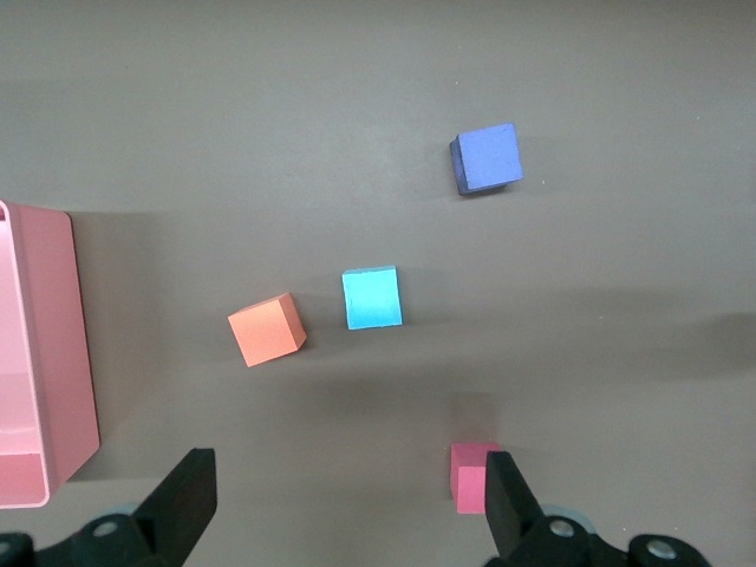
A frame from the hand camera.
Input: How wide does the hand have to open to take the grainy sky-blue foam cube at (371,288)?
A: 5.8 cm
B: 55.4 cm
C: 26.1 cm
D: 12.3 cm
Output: A
